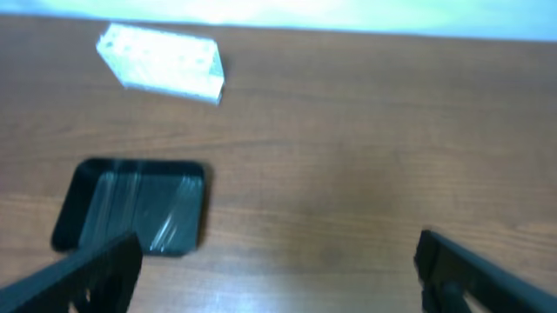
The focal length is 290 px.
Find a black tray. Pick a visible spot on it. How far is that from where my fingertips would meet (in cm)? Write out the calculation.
Where the fingertips would meet: at (280, 243), depth ~ 9.8 cm
Black tray: at (137, 196), depth ~ 41.7 cm
Ahead = object depth - fingertip depth = 41.7 - 9.8 = 31.9 cm
Right of the fingertips ~ -20.8 cm
Down from the fingertips ~ 2.5 cm
Distance = sqrt(ahead**2 + right**2 + down**2) = sqrt(31.9**2 + (-20.8)**2 + 2.5**2) = 38.2 cm
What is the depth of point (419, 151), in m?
0.461
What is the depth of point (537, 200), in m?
0.429
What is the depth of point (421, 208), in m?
0.421
